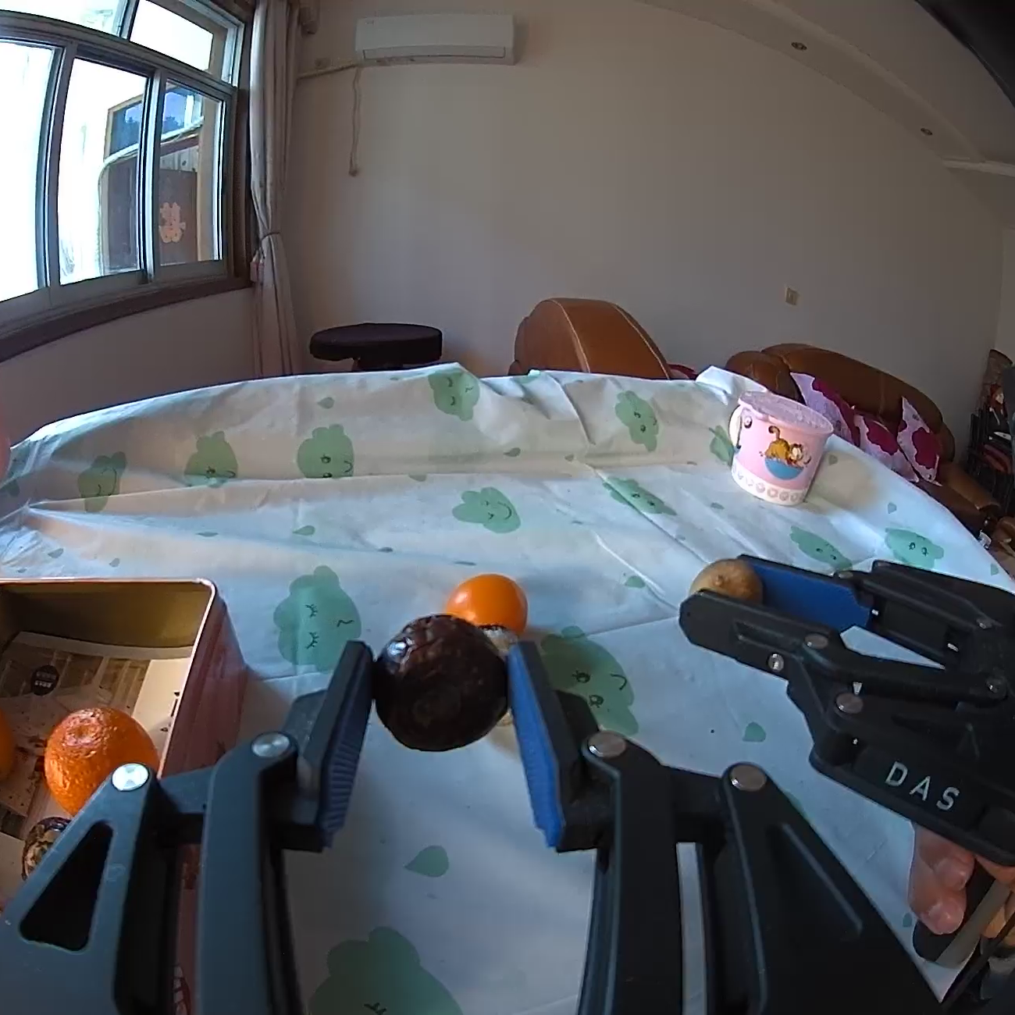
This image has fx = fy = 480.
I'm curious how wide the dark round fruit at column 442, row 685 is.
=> Approx. 3.5 centimetres.
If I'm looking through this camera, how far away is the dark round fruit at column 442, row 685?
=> Approx. 11.2 centimetres.
